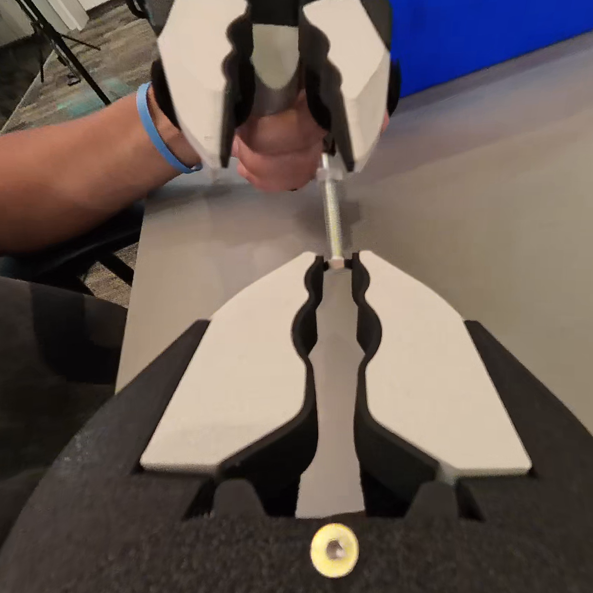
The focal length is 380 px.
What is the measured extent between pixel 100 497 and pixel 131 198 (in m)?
0.328

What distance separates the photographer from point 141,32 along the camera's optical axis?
344.9 centimetres

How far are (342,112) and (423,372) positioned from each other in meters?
0.088

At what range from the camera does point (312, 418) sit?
0.245 feet

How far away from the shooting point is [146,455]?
0.225 feet

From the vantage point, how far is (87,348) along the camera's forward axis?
30.3 cm

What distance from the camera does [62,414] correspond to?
0.283 metres

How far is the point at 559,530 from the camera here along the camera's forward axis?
5.2 cm

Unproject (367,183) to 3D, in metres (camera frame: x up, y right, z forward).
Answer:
(0.084, 0.055, 0.277)

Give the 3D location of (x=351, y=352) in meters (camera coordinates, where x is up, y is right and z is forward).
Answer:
(-0.030, 0.032, 0.207)

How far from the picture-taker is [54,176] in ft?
1.096

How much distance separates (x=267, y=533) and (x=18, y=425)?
274 millimetres

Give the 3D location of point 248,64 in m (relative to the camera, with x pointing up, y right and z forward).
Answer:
(0.094, -0.018, 0.156)

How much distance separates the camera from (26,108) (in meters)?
3.219

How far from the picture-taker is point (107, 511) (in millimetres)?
61

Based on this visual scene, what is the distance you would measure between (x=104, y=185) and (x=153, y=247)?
0.218 feet

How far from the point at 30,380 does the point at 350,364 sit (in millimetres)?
213
